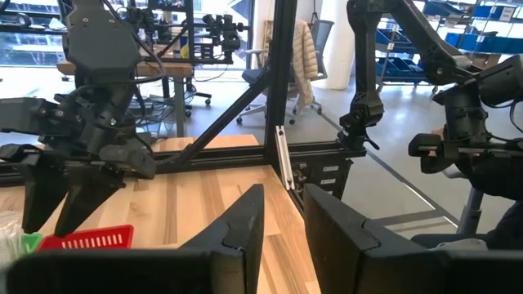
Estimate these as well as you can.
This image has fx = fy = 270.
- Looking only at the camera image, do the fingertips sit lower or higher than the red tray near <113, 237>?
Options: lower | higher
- higher
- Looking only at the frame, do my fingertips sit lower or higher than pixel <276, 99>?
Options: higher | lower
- lower
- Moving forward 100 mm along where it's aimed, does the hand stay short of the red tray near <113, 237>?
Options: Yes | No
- Yes
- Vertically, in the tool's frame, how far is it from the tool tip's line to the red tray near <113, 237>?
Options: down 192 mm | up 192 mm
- down 192 mm
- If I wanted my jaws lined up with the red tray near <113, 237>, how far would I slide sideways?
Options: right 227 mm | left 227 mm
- left 227 mm
